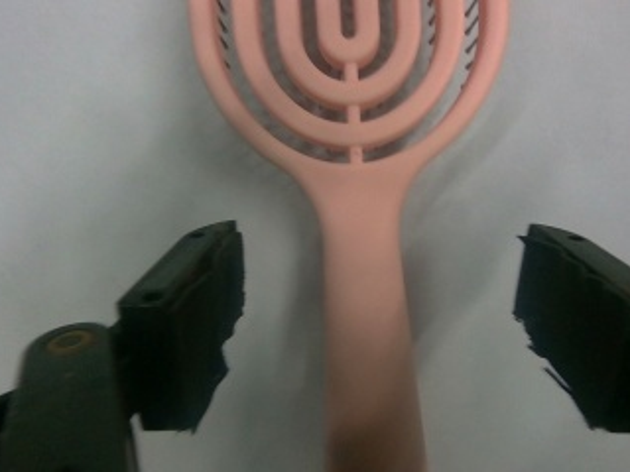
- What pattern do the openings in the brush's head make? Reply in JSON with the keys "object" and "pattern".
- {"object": "brush head", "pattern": "nested curved loops"}
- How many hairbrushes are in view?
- There is one hairbrush in view.
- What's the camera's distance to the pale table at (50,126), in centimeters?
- About 13.9 cm from the camera.
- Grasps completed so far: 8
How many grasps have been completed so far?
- 8 grasps have been completed so far.
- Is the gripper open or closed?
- The gripper is open.
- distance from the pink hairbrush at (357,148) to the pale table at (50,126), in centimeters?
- Estimated: 10.1 cm.
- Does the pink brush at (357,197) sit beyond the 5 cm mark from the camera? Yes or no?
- Yes.
